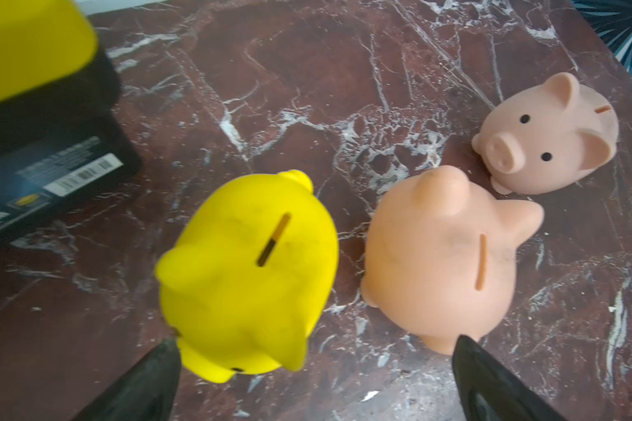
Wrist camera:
- Robot, is the yellow piggy bank located at (246, 275) under 0.1 meters from your finger tips?
= yes
- Is the peach-orange piggy bank located at (446, 236) less than 0.06 meters from where the fingers end?
= no
